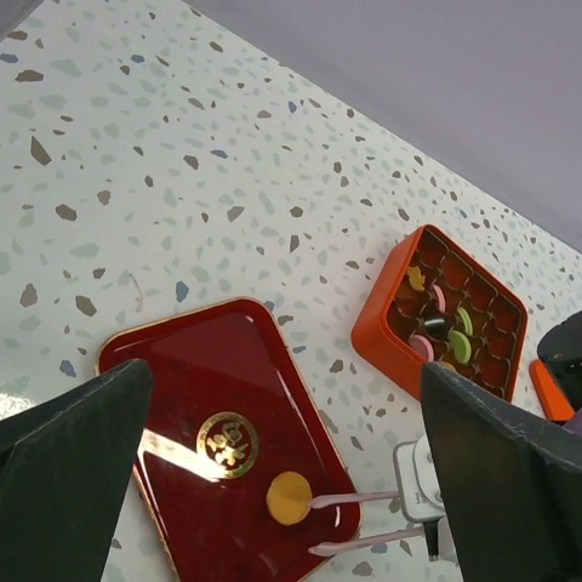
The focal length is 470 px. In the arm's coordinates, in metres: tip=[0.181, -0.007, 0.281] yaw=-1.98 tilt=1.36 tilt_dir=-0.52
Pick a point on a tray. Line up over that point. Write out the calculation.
Tray: at (234, 421)
Spot straight below the gripper: (135, 476)
Error right in the image ≈ 0.076 m
Error up in the image ≈ 0.050 m
Image right, in the arm's axes = (cos(yaw), sin(yaw)) = (cos(-1.98), sin(-1.98)) = (-0.398, -0.917)
Image up, in the arm's axes = (-sin(yaw), cos(yaw)) = (0.917, -0.398)
Move = error right * image right + error up * image up = 0.076 * (-0.398, -0.917) + 0.050 * (0.917, -0.398) = (0.016, -0.090) m
Target = tip + move = (0.181, -0.007) + (0.016, -0.090) = (0.197, -0.097) m
Distance to move = sqrt(0.016^2 + (-0.090)^2) = 0.091 m
Lined up before the move (within 0.02 m)? 0.091 >= 0.02, so no
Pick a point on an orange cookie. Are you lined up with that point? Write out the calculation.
Orange cookie: at (287, 497)
Spot straight below the gripper: (135, 476)
Error right in the image ≈ 0.127 m
Error up in the image ≈ -0.010 m
Image right, in the arm's axes = (cos(yaw), sin(yaw)) = (cos(-1.98), sin(-1.98)) = (-0.398, -0.917)
Image up, in the arm's axes = (-sin(yaw), cos(yaw)) = (0.917, -0.398)
Move = error right * image right + error up * image up = 0.127 * (-0.398, -0.917) + (-0.010) * (0.917, -0.398) = (-0.060, -0.112) m
Target = tip + move = (0.181, -0.007) + (-0.060, -0.112) = (0.121, -0.119) m
Distance to move = sqrt((-0.060)^2 + (-0.112)^2) = 0.127 m
Lined up (within 0.02 m)? 0.127 >= 0.02, so no
